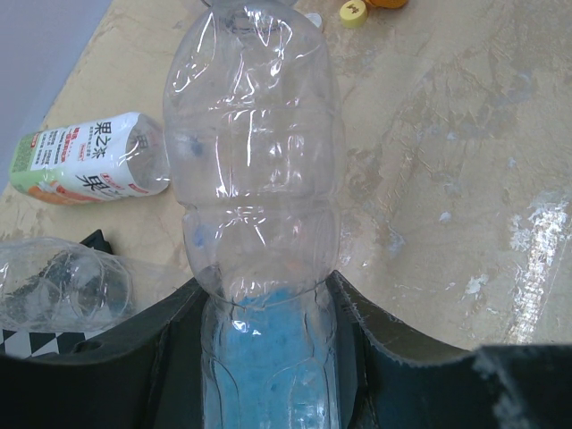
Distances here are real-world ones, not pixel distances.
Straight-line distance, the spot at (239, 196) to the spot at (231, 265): 1.9 cm.
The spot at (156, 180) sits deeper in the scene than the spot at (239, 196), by 30.0 cm.
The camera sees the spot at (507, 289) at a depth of 25.9 cm.
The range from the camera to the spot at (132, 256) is 39.0 cm.
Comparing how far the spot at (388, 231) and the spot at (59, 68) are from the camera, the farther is the spot at (59, 68).
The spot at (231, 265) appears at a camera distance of 9.1 cm.
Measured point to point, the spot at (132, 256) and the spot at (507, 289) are 36.5 cm apart.
